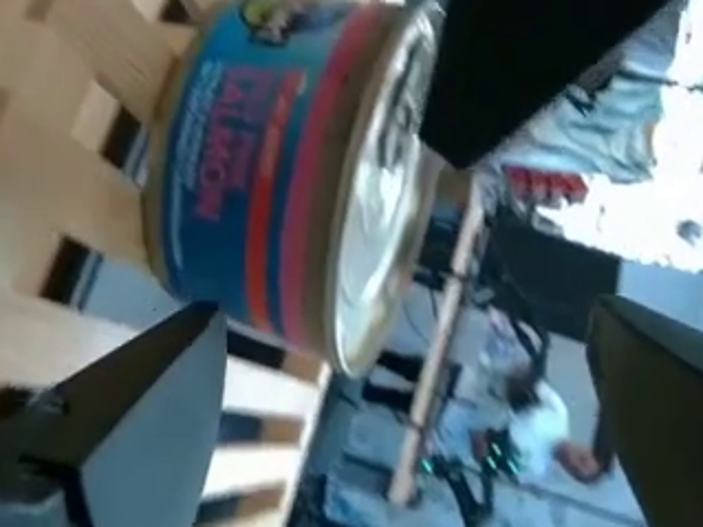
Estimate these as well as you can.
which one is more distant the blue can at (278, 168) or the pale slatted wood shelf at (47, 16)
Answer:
the blue can
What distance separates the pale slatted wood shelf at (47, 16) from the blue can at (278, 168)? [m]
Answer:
0.048 metres
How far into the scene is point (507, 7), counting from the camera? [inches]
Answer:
3.8 inches
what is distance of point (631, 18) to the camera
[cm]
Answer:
8.8 centimetres
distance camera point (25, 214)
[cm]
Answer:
11.4 centimetres
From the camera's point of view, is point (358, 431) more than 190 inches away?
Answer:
nope
